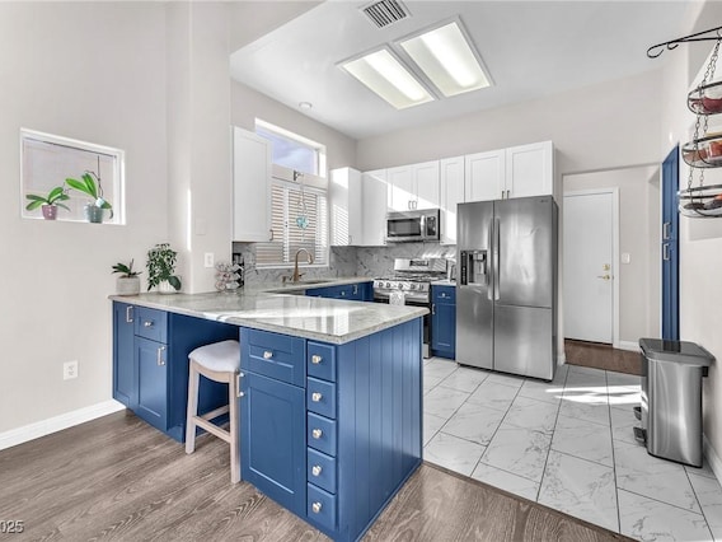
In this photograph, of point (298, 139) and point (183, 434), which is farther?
point (298, 139)

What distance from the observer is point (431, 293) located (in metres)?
4.13

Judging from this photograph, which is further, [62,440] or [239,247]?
[239,247]

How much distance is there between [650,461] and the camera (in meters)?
2.05

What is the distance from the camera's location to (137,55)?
280cm

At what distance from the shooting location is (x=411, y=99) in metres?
4.07

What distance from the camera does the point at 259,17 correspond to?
2.89 m

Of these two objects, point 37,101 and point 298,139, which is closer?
point 37,101

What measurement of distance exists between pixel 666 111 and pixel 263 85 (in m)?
3.88

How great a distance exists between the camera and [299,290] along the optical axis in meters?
3.52

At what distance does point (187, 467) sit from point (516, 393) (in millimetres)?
2619

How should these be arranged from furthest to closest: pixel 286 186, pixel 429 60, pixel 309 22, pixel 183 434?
pixel 286 186
pixel 429 60
pixel 309 22
pixel 183 434

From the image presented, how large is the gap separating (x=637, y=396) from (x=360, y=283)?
9.60 ft

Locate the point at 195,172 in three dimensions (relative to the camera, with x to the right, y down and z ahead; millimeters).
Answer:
(-1326, -787, 2800)

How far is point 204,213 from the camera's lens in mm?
2877

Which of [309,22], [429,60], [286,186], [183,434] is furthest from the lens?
[286,186]

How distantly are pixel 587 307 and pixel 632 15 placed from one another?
3.50 meters

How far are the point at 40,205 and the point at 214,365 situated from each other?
1.72 metres

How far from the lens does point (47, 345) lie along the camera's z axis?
7.78 feet

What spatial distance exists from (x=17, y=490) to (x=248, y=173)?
8.79 ft

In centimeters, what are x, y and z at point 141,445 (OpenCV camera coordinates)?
(-138, 110, 220)

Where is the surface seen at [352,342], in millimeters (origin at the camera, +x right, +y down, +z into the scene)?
(-34, 290, 1422)

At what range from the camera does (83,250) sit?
2529 millimetres
